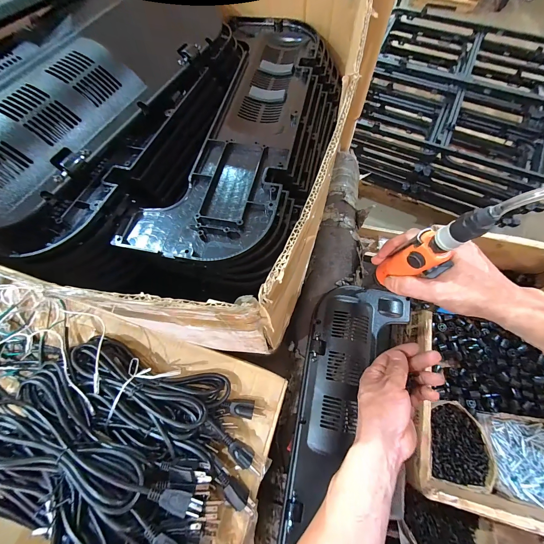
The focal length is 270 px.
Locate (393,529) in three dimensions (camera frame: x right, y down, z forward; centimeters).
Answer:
(25.1, 53.2, 54.8)

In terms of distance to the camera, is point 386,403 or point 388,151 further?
point 388,151

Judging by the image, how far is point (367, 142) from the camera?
1.327 m

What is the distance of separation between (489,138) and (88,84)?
1.994 m

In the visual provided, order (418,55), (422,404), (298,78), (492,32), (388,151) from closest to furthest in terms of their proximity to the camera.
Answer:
1. (298,78)
2. (422,404)
3. (388,151)
4. (492,32)
5. (418,55)

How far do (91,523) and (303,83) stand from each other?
0.645 metres

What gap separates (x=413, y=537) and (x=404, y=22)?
2.414 meters

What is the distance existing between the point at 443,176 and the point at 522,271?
807 millimetres

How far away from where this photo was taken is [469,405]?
1.954 feet

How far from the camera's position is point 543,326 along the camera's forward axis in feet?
0.866

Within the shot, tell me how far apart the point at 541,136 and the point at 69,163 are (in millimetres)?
1981

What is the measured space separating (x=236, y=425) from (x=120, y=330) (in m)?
0.259

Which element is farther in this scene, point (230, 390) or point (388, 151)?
point (388, 151)

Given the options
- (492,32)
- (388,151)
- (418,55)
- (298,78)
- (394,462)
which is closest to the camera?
(394,462)

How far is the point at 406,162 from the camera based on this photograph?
1320mm

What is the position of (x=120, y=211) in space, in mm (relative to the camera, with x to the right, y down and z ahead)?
(-174, -70, 305)

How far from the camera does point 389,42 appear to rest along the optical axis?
1743mm

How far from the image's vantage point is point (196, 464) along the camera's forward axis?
0.352 m

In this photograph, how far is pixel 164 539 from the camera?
12.01 inches

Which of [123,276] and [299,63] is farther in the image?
[299,63]

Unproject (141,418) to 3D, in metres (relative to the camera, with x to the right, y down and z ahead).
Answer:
(-0.190, 0.214, 0.386)

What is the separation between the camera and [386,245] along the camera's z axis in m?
0.356

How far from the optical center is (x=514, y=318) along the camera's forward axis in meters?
0.278
